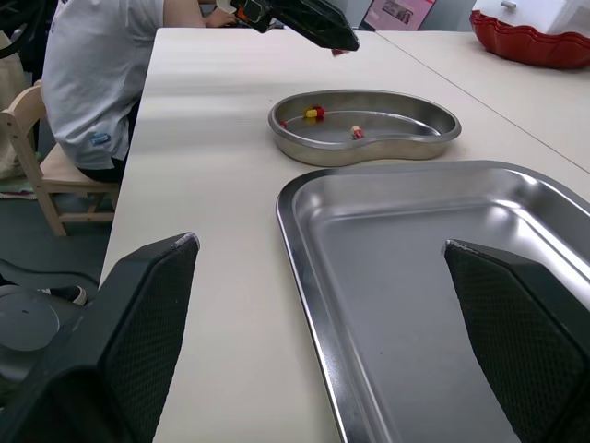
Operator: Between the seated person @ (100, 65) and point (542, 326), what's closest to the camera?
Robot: point (542, 326)
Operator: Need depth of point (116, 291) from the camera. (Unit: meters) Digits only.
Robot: 0.063
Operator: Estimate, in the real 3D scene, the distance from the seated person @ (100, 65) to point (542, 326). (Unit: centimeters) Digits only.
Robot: 101.0
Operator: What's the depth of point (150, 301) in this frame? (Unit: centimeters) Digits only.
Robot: 6.6
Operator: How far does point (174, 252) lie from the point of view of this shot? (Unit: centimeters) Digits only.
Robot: 7.9
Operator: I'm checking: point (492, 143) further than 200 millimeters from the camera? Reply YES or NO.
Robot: YES.
